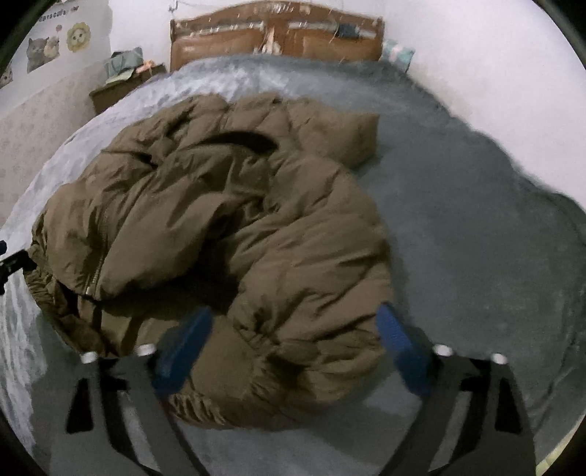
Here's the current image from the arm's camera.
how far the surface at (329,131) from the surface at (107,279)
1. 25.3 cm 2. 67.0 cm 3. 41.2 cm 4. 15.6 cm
3.
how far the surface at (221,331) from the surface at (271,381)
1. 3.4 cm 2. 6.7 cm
2.
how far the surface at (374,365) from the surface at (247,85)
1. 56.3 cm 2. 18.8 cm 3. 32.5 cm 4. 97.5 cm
4.
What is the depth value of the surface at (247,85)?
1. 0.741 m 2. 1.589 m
1.
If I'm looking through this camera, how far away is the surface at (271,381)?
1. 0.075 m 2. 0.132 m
2.
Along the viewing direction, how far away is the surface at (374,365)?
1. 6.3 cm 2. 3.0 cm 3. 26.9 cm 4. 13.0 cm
4.
